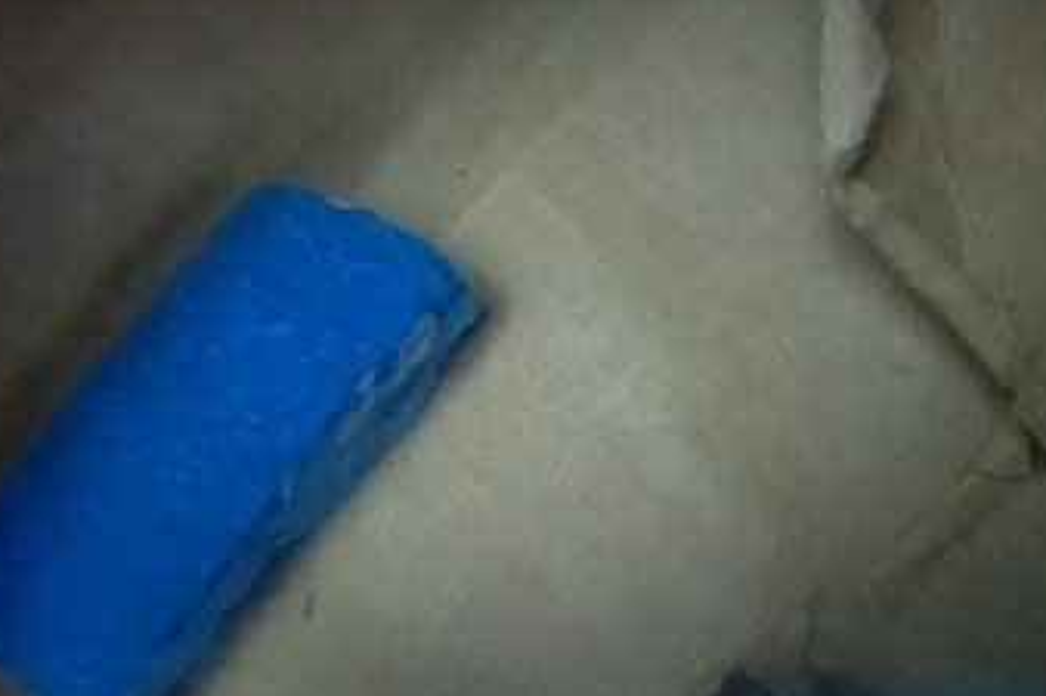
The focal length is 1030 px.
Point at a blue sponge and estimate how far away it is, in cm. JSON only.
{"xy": [301, 338], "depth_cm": 11.1}
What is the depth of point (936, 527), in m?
0.111
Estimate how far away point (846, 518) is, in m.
0.114
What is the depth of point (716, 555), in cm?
11.8
